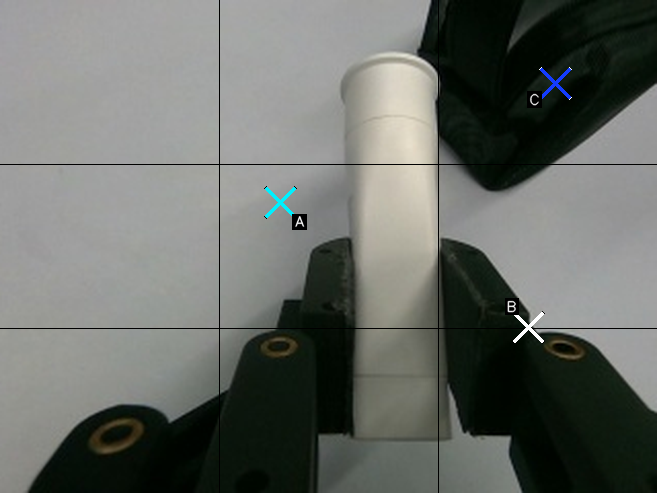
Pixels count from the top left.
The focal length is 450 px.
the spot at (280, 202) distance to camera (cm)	16
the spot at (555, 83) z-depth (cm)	13
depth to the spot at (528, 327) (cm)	7
